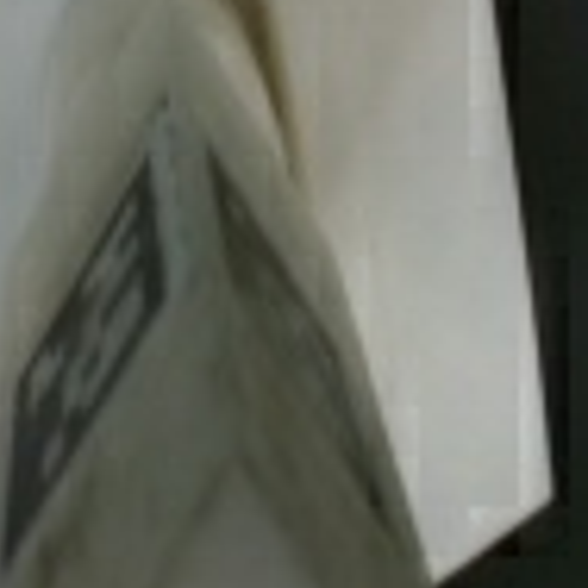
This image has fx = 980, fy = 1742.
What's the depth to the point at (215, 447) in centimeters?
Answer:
approximately 6.6 cm
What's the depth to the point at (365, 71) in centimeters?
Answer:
approximately 13.0 cm
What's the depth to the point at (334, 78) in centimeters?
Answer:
approximately 13.0 cm
